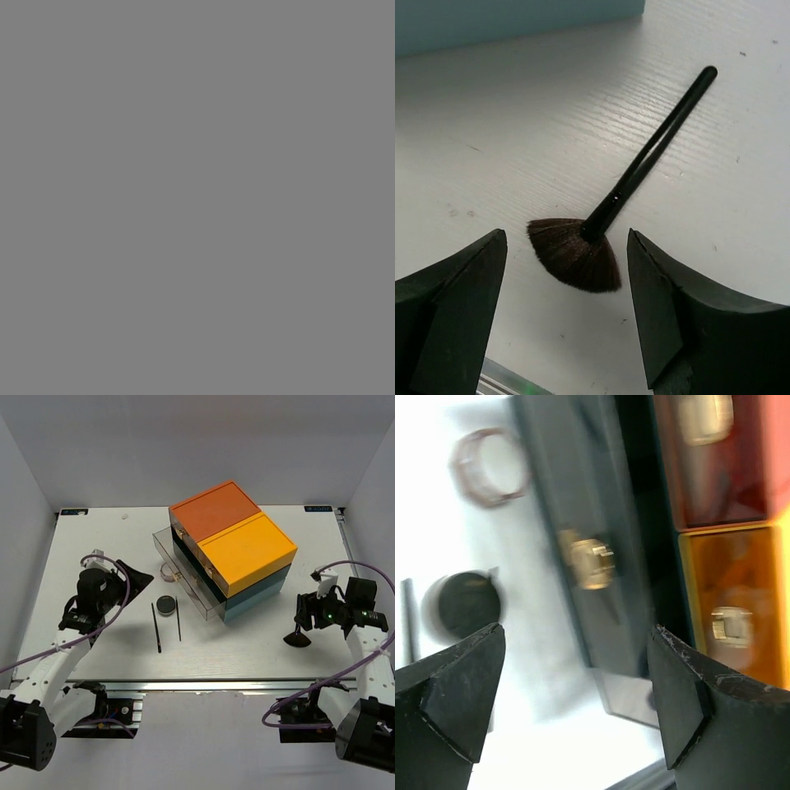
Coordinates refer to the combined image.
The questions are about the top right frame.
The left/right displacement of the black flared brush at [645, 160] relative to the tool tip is 2.1 inches right.
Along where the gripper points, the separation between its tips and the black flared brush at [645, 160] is 3.5 inches.
